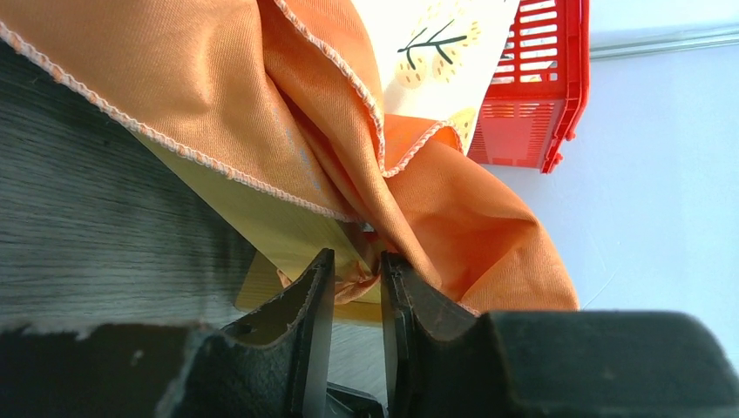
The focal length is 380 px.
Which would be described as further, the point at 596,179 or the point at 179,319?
the point at 596,179

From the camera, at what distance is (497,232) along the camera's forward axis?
5.45 inches

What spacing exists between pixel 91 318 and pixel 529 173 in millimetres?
870

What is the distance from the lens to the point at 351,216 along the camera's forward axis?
0.428 feet

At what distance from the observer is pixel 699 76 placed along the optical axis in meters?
0.772

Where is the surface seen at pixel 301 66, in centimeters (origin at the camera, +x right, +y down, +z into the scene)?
(-1.7, -3.6, 9.4)

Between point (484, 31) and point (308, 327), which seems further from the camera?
point (484, 31)

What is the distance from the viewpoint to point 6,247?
0.402 ft

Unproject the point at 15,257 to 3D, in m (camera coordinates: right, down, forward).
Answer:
(-0.119, 0.016, 0.125)

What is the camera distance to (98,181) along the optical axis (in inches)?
5.90

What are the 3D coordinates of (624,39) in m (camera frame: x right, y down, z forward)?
(0.553, -0.370, 0.808)

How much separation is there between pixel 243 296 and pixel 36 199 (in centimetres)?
11.9

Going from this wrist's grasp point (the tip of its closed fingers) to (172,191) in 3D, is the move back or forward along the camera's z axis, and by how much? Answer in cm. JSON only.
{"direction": "forward", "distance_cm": 3.4}

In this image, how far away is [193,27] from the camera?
0.073 m

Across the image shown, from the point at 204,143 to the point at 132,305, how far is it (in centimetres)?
11.1

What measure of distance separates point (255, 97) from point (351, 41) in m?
0.028

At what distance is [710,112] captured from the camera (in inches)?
29.71

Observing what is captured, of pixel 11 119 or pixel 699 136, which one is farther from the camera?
pixel 699 136

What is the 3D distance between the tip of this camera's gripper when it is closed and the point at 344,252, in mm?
8

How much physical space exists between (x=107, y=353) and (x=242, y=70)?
70 millimetres

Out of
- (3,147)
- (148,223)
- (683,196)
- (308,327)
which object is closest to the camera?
(308,327)

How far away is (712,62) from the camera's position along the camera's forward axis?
76.8 cm

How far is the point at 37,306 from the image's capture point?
13.1cm

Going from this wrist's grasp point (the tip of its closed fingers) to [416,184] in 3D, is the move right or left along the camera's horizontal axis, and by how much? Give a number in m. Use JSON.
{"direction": "right", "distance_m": 0.021}

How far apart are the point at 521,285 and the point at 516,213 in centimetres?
2.5

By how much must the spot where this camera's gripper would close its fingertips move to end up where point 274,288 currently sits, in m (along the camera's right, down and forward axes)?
(-0.052, 0.028, 0.072)

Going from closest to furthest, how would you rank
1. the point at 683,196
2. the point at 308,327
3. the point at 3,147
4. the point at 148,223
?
1. the point at 308,327
2. the point at 3,147
3. the point at 148,223
4. the point at 683,196
